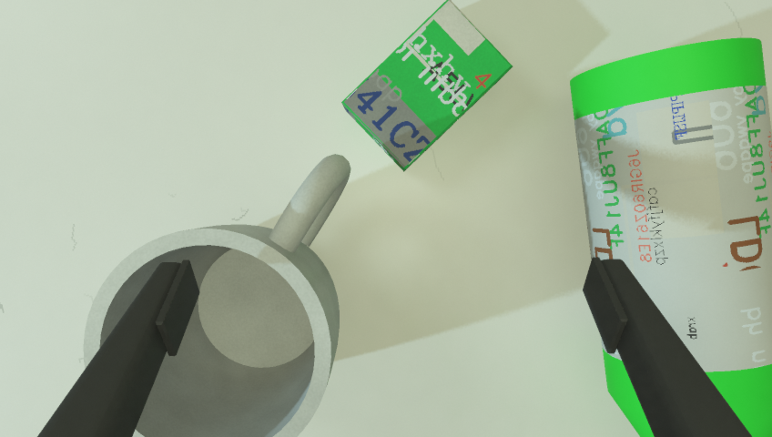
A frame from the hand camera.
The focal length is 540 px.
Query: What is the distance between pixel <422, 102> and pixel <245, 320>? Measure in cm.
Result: 11.7
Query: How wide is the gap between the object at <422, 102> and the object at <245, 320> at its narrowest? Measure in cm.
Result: 1.8
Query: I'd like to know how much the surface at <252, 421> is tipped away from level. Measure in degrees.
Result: 88
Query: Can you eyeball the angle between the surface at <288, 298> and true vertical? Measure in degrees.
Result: 90
